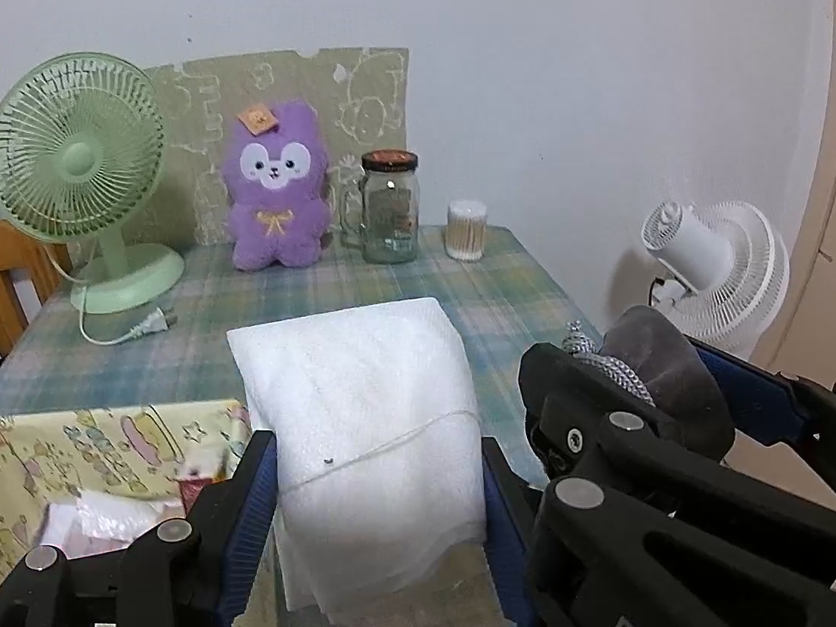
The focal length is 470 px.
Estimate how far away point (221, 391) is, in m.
0.419
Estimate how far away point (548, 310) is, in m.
0.526
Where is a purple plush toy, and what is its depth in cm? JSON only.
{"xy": [275, 188], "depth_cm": 56.6}
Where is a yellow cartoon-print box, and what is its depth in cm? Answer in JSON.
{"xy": [78, 475], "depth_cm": 26.9}
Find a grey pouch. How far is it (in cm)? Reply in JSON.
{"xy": [668, 368], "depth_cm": 11.1}
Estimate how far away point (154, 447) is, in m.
0.268
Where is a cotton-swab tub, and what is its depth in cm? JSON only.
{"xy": [465, 229], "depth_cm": 61.1}
